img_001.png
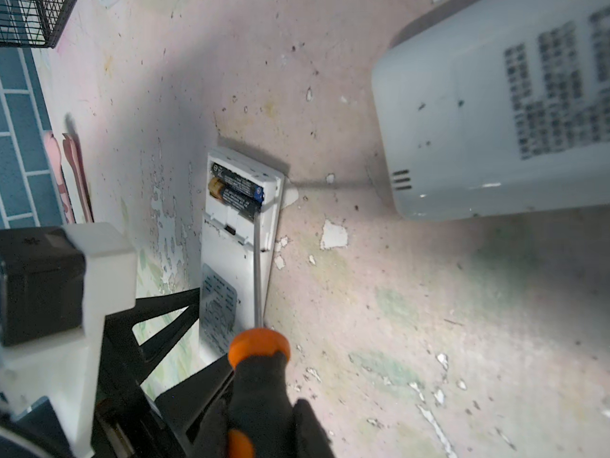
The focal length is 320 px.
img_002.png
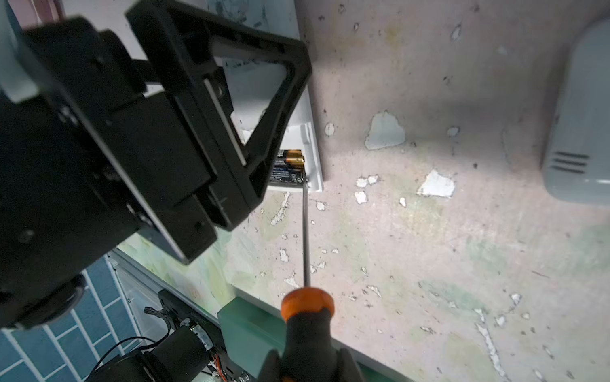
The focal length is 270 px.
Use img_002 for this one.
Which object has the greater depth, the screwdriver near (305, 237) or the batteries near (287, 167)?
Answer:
The batteries
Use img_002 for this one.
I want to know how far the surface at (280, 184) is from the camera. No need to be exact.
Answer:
Approx. 176 mm
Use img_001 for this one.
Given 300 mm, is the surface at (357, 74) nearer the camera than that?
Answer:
Yes
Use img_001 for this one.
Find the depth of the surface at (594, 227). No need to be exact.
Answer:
Approx. 100 mm
